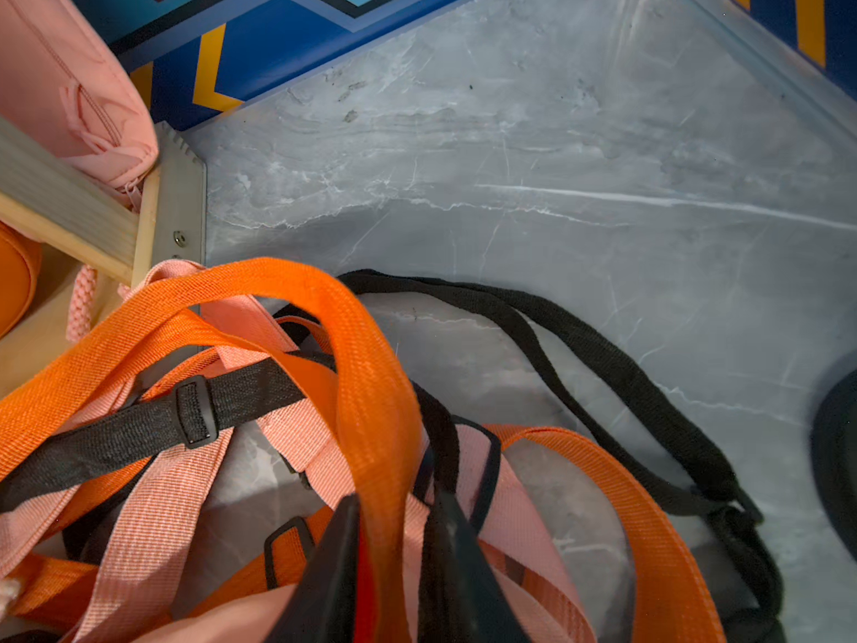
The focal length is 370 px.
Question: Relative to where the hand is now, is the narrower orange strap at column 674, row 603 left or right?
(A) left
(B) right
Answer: B

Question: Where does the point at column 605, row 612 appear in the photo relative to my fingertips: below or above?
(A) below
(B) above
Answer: A

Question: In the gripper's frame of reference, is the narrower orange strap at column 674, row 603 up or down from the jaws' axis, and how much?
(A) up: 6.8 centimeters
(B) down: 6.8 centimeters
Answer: B

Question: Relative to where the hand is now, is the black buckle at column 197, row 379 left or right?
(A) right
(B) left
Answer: B

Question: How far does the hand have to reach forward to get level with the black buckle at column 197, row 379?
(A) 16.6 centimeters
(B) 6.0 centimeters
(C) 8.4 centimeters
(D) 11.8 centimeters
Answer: C

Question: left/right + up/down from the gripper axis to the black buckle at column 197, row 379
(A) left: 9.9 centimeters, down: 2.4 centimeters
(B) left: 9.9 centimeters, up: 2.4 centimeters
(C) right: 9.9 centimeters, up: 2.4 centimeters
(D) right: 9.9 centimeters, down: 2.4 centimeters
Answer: A

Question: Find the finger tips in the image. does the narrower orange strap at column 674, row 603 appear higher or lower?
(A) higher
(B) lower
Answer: B

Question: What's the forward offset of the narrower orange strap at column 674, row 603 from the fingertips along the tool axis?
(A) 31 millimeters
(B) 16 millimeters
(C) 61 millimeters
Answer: B

